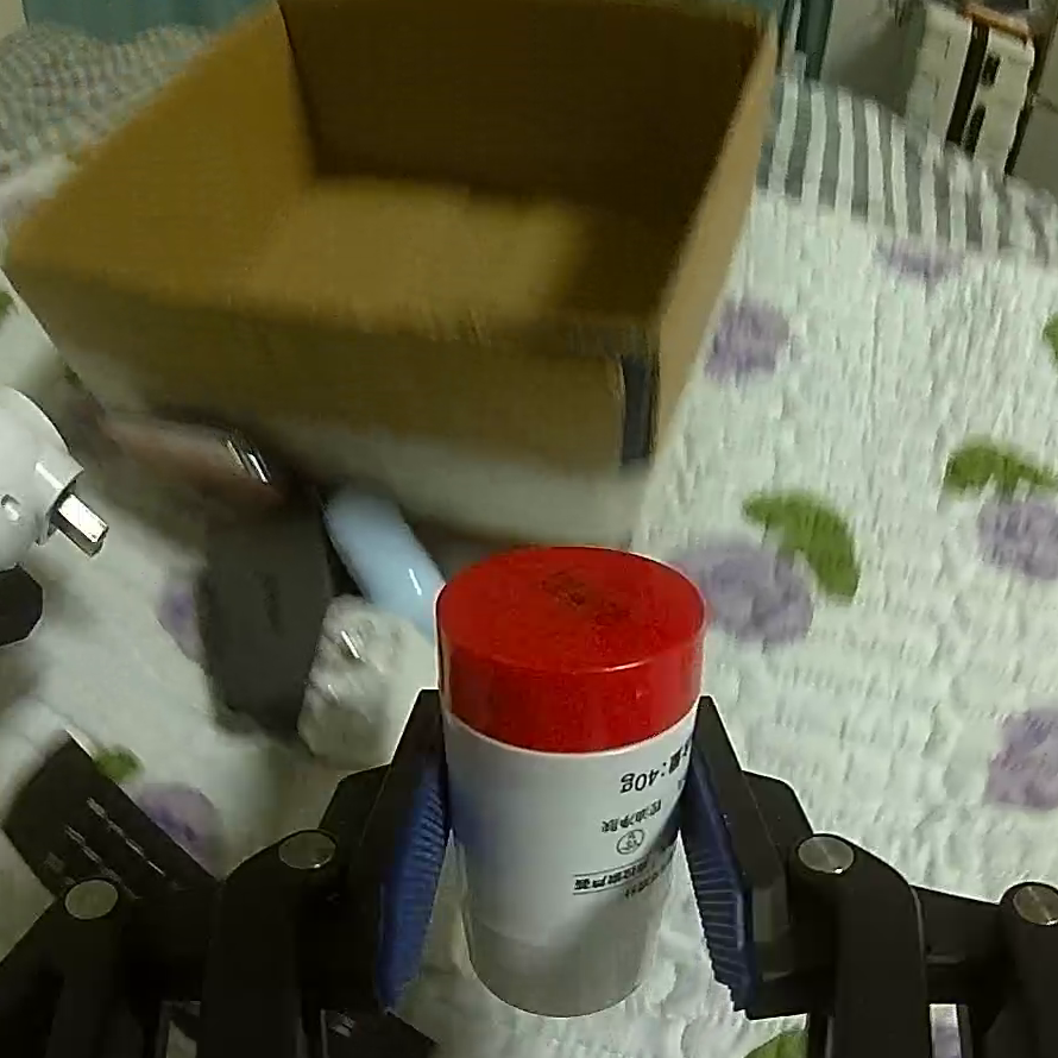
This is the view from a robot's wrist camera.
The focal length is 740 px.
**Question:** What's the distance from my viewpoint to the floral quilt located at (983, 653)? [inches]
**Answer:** 8.2

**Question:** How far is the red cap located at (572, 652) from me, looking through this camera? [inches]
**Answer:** 3.3

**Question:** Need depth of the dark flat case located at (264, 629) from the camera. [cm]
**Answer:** 19.9

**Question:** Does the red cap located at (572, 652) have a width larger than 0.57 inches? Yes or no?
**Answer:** yes

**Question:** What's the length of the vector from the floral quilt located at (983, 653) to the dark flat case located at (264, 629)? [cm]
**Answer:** 22.3

